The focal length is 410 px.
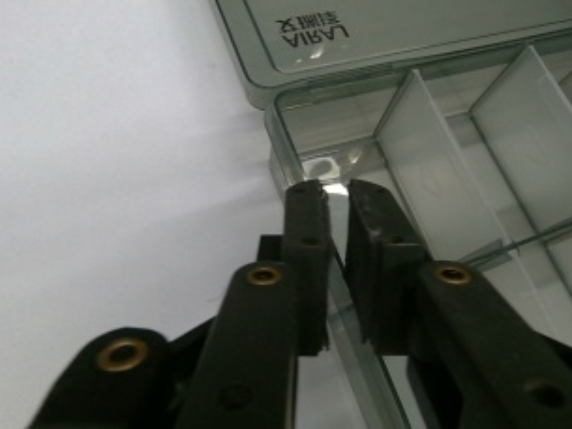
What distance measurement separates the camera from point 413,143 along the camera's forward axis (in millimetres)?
140

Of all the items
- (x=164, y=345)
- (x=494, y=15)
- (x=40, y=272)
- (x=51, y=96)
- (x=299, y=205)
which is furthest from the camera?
(x=494, y=15)

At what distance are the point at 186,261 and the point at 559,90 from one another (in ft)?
0.458

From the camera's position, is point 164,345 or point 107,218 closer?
point 164,345

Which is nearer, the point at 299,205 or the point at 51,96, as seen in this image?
the point at 299,205

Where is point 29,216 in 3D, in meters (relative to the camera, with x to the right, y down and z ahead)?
(-0.086, 0.001, 0.139)

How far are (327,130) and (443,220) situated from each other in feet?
0.190

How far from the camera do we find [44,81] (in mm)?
159

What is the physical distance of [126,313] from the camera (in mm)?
132

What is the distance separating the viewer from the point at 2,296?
129 millimetres

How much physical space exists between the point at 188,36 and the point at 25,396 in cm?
14.4

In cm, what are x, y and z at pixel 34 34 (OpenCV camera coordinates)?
(-10.0, -7.2, 16.6)

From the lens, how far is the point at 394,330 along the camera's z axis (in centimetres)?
8.0

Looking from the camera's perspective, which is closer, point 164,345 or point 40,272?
point 164,345

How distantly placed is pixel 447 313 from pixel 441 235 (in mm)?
83

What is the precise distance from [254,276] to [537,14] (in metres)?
0.206

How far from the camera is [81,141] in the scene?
0.152 meters

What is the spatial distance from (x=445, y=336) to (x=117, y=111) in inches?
5.67

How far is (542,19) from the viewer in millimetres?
190

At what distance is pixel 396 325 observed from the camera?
0.262ft

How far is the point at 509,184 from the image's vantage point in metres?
0.165

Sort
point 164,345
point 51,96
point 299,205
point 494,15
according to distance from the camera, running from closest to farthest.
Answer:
point 164,345, point 299,205, point 51,96, point 494,15

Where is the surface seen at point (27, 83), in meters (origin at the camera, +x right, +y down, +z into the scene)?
(-0.098, -0.050, 0.158)
